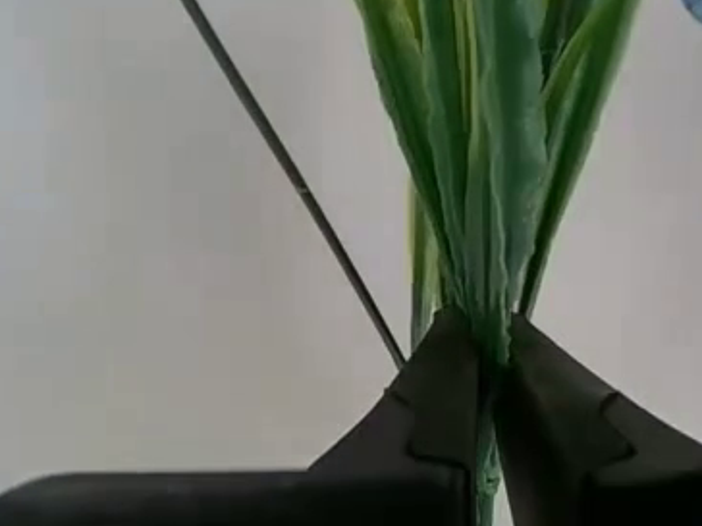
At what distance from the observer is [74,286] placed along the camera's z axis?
229 mm

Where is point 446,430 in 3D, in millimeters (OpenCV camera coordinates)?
(10, 17, 64)

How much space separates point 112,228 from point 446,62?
0.166 meters

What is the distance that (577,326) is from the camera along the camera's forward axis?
26.1cm

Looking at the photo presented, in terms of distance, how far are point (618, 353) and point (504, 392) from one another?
0.678ft

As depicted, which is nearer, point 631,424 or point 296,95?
point 631,424

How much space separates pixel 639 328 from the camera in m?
0.266

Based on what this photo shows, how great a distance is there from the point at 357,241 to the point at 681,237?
0.477 feet

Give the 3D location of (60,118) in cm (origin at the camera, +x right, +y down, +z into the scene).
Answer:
(-9.7, -4.9, 21.8)

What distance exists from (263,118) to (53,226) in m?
0.080

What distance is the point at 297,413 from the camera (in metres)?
0.248

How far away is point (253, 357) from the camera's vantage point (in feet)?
0.794

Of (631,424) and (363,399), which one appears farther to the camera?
(363,399)

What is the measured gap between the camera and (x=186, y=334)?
0.237m

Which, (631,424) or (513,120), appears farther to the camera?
(513,120)

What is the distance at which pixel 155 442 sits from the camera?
0.802ft

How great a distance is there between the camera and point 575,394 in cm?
7.1

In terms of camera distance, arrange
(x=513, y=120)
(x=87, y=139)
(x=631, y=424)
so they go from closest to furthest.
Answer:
(x=631, y=424)
(x=513, y=120)
(x=87, y=139)

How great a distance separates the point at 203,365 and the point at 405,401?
7.14 inches

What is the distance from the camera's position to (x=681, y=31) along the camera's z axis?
0.243 meters

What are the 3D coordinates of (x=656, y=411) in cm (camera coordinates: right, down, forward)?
(14.1, 6.9, 27.5)

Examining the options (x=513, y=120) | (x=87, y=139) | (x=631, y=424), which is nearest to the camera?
(x=631, y=424)

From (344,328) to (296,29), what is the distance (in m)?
0.113
